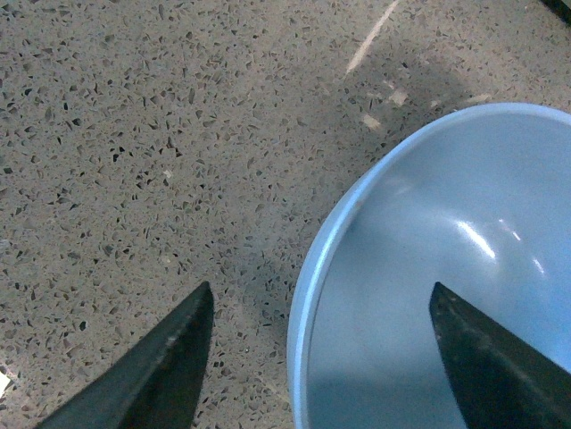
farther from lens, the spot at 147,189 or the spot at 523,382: the spot at 147,189
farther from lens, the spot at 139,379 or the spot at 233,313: the spot at 233,313
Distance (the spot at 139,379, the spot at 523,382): 71 millimeters
